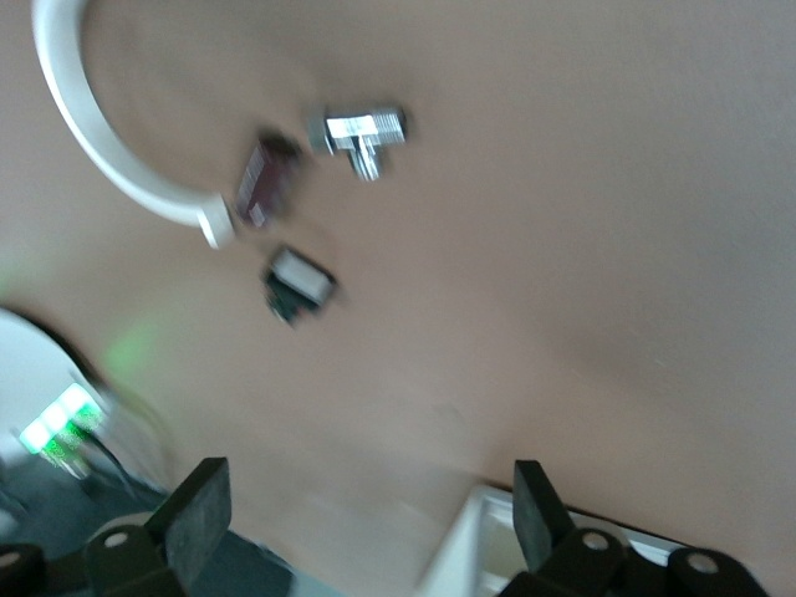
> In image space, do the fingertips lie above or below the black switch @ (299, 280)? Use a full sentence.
The fingertips appear below the black switch @ (299, 280) in the frame.
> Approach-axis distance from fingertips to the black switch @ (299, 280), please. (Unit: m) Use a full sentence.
The fingertips would come level with the black switch @ (299, 280) after a forward move of 0.203 m.
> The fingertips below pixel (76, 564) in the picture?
No.
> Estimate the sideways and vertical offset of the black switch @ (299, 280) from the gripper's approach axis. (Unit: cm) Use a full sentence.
The alignment correction needed for the black switch @ (299, 280) in the end effector's frame is 6.7 cm to the left and 6.2 cm up.
